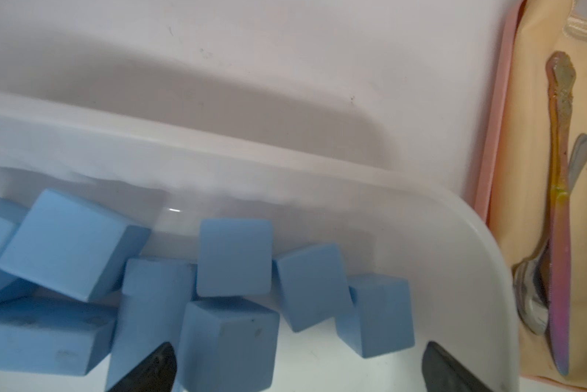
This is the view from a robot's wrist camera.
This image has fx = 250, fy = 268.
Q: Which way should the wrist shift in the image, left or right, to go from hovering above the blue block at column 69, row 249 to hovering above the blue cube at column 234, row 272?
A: right
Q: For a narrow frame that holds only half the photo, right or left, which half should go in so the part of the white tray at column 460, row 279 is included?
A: right
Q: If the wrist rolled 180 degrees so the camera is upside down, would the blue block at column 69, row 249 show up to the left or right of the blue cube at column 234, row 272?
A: right
